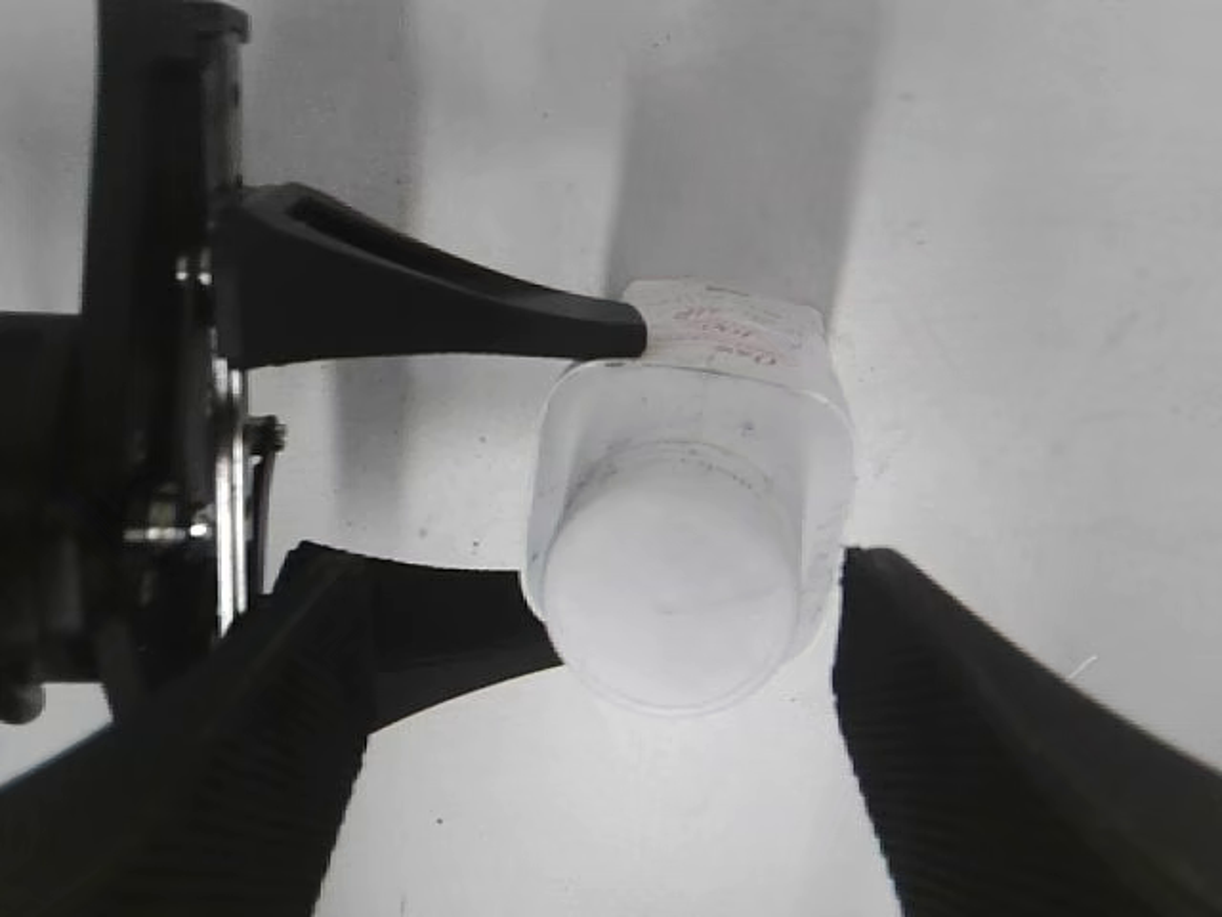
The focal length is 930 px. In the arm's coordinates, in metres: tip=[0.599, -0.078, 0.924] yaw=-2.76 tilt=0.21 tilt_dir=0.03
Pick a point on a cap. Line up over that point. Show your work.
Cap: at (667, 564)
Going straight down, the gripper lands at: (623, 569)
Offset right in the image ≈ 0.007 m
Offset up in the image ≈ 0.001 m
Image right, in the arm's axes = (cos(yaw), sin(yaw)) = (cos(-2.76), sin(-2.76)) = (-0.928, -0.372)
Image up, in the arm's axes = (-sin(yaw), cos(yaw)) = (0.372, -0.928)
Move = offset right × image right + offset up × image up = 0.007 × (-0.928, -0.372) + 0.001 × (0.372, -0.928) = (-0.006, -0.004) m
Goal = tip + move = (0.599, -0.078) + (-0.006, -0.004) = (0.593, -0.082) m
Distance to move = √((-0.006)² + (-0.004)²) = 0.007 m
Lined up to begin with (within 0.02 m)? 0.007 < 0.02, so yes
